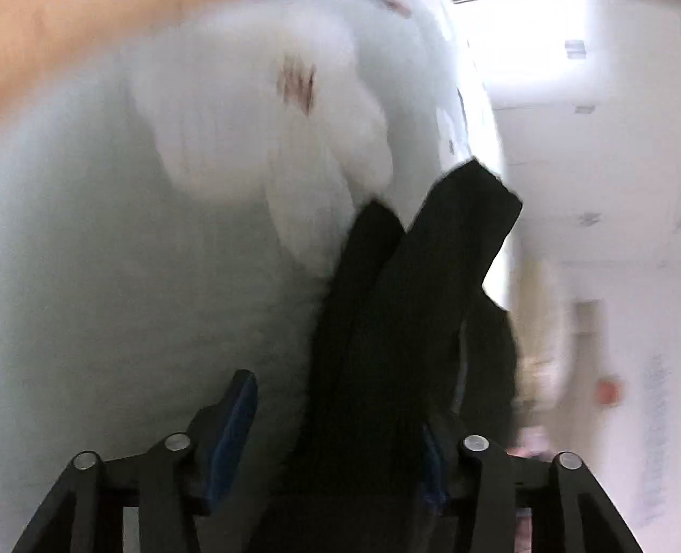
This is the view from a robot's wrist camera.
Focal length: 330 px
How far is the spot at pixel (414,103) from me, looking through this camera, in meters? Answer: Approx. 0.320 m
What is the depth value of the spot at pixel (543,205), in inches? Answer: Approx. 82.0 in
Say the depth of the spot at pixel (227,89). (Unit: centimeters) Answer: Approx. 13.4 cm
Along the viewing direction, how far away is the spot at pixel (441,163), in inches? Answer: Approx. 15.0 in
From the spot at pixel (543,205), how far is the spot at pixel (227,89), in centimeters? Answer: Approx. 253.9 cm
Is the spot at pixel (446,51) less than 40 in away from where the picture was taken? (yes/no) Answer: Yes
